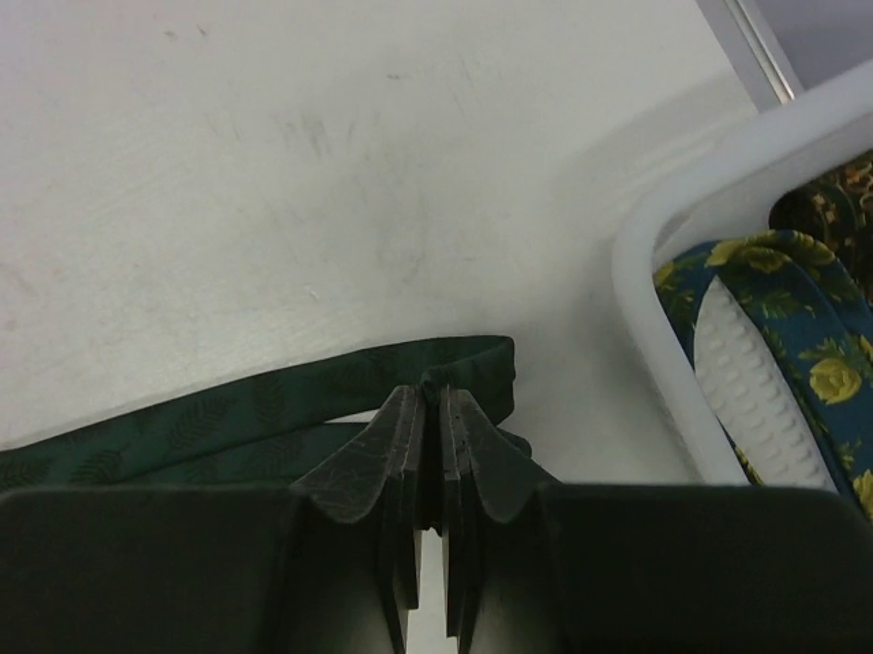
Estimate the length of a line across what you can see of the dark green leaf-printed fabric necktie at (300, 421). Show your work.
True span: about 23.9 cm
Endpoints: (47, 484), (513, 368)
Span in the image = sqrt((513 - 47)^2 + (484 - 368)^2) = 480 px
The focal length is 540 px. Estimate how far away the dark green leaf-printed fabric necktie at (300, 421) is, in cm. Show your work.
Depth = focal length * true span / span in the image = 540 * 23.9 / 480 = 26.9 cm
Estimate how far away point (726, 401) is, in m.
0.29
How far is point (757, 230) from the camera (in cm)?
29.6
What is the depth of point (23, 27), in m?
0.28
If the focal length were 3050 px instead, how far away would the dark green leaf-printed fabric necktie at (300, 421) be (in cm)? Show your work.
Depth = focal length * true span / span in the image = 3050 * 23.9 / 480 = 151.9 cm
